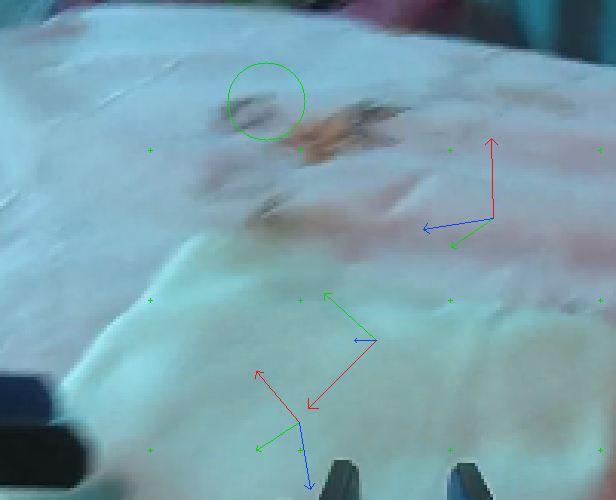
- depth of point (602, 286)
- ~10.1 inches.
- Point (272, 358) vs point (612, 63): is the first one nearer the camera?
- Yes.
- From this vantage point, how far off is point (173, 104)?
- ~17.8 inches.
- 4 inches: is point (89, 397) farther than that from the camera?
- Yes.
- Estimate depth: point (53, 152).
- ~17.4 inches.
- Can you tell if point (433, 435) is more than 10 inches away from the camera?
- No.
